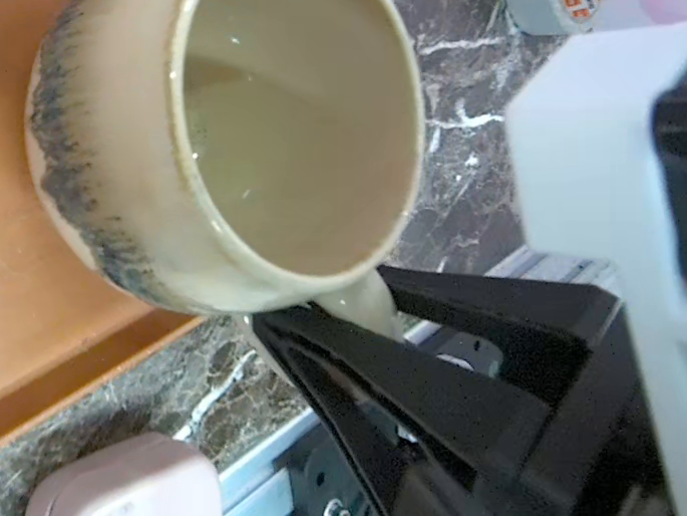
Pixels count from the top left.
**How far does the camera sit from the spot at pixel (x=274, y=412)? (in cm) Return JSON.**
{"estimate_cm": 33.8}

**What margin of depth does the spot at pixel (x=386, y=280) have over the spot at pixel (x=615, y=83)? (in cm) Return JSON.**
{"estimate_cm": 8.8}

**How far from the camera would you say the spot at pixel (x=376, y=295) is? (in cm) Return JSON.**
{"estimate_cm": 20.4}

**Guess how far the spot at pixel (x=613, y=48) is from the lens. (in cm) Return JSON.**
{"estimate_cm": 13.2}

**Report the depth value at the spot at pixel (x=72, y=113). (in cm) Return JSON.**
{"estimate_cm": 15.0}

